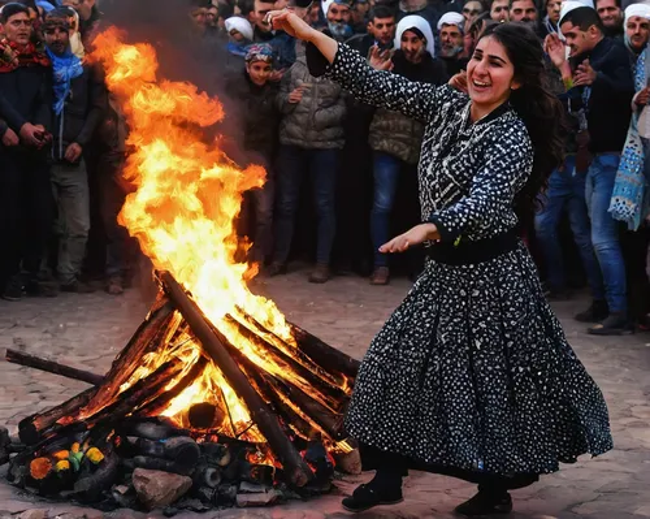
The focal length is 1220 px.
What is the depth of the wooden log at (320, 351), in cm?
610.9
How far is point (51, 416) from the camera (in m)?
5.773
